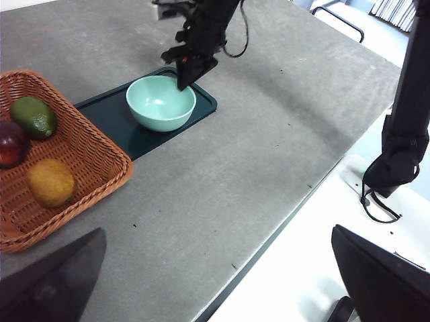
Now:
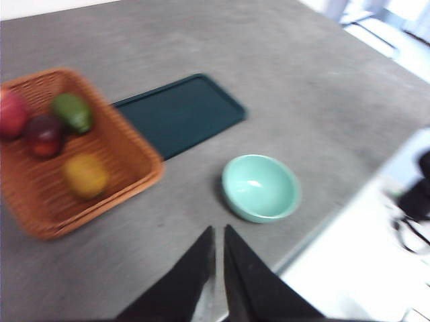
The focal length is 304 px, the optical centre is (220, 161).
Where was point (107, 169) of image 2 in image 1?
[74, 172]
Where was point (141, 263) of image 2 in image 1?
[117, 264]
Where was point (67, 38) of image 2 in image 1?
[25, 38]
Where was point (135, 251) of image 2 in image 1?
[110, 252]
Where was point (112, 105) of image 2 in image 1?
[77, 105]
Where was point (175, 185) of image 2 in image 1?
[148, 183]
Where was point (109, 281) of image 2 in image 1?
hidden
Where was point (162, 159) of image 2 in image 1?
[133, 157]
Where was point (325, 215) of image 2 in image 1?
[298, 200]
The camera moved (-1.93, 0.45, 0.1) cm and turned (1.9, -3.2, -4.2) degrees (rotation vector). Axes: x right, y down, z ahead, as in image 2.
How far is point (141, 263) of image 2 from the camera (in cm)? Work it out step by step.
Match in image 1: (117, 264)
Lens distortion: small
Without the rotation = (117, 264) rotated by (-1.9, 3.2, 4.2) degrees = (127, 266)
Parallax in x = 127 - 141 = -14 px
Pixels from centre = 127 - 220 = -93 px
Depth = (focal length * move right - pixels from centre * move ahead) / parallax = (304 * (-1.93) - (-93) * 0.1) / (-14) = (-586.72 - (-9.3)) / (-14) = -577.42 / (-14) = 41.2 cm
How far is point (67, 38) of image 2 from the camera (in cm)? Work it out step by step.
Match in image 1: (25, 38)
Lens distortion: small
Without the rotation = (25, 38) rotated by (-1.9, 3.2, 4.2) degrees = (59, 41)
Parallax in x = 59 - 67 = -8 px, too small to triangulate
Depth by eye ≈ 69.2 cm
